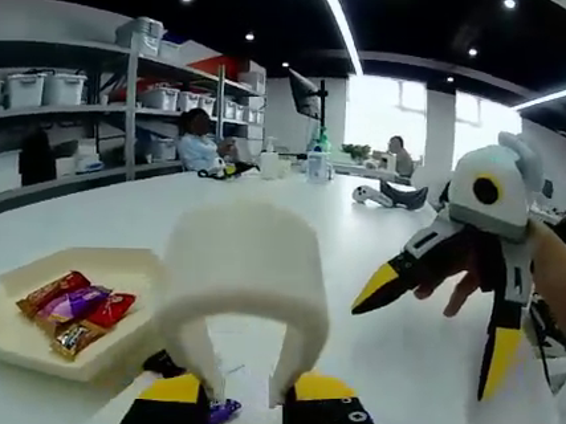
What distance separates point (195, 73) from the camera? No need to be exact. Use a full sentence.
Seen from the camera, point (195, 73) lies at a depth of 9 ft.
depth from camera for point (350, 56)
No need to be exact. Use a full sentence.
Seen from the camera, point (350, 56) lies at a depth of 14 ft.
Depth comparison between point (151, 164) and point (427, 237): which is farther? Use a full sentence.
When point (151, 164) and point (427, 237) are compared by camera distance, the farther is point (151, 164).
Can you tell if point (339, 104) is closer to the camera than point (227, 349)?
Nope
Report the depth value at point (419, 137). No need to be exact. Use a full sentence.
In camera coordinates, point (419, 137) has a depth of 17 ft.
